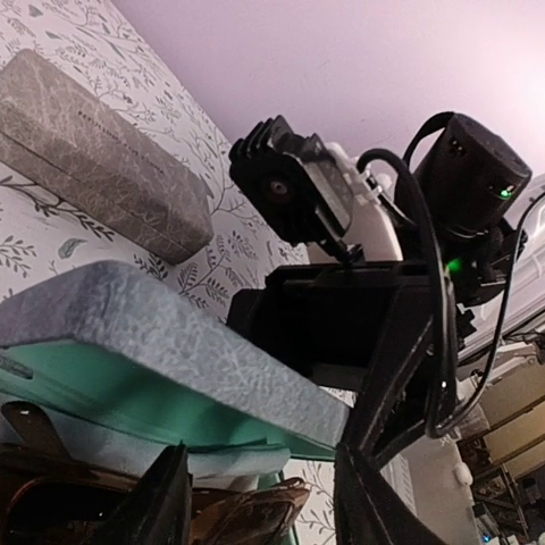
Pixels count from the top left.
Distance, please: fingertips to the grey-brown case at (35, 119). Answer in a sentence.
The gap between the jaw tips and the grey-brown case at (35, 119) is about 16.8 centimeters.
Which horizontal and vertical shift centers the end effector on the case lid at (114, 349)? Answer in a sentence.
Lining the jaws up with the case lid at (114, 349) requires a translation of 2.3 centimeters to the left and 5.1 centimeters up.
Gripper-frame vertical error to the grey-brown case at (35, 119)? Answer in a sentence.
The up/down offset of the grey-brown case at (35, 119) from the tool axis, in the gripper's frame, is 8.4 centimeters up.
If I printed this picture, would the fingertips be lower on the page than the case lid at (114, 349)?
Yes.
